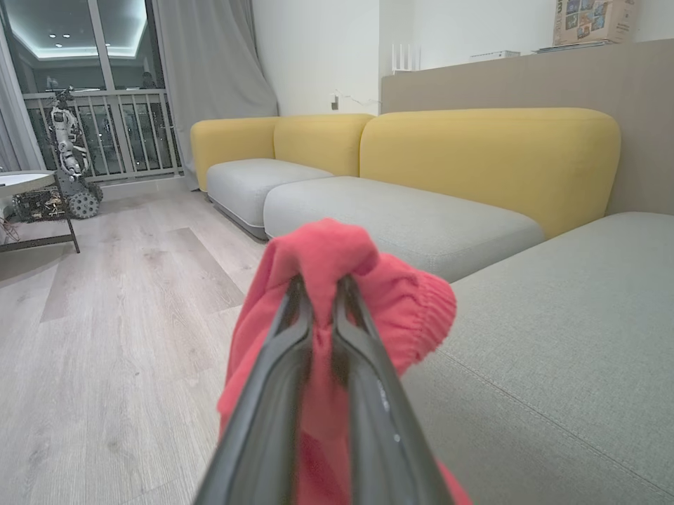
Query: does the shorts at (390, 294) sit further than 200 millimetres away from the lens
1. No
2. Yes
Result: 1.
Query: How far off is the yellow-backed sofa at (488, 153) from the shorts at (390, 294)?
1. 1382 millimetres
2. 812 millimetres
Result: 1.
Query: How much distance separates the camera from the yellow-backed sofa at (488, 153)?
1. 2678 millimetres
2. 1307 millimetres
Result: 2.
Query: how far away is the spot at pixel (43, 201) from the camera in this shot
1. 2610 millimetres
2. 4776 millimetres
Result: 1.
Query: Which sits closer to the camera, the spot at pixel (618, 322) or the spot at pixel (335, 265), in this frame?
1. the spot at pixel (618, 322)
2. the spot at pixel (335, 265)
Result: 2.
Query: How far away does the spot at pixel (608, 314) sit from the point where this was shot?
1. 853 millimetres
2. 550 millimetres
3. 1322 millimetres
4. 355 millimetres
Result: 2.
Query: What's the depth of the spot at pixel (43, 382) in this frame?
1. 2057 millimetres
2. 985 millimetres
Result: 2.
Query: Roughly how much farther back than the spot at pixel (259, 194) is the spot at pixel (248, 24)?
1. 2345 millimetres
2. 1536 millimetres
Result: 2.
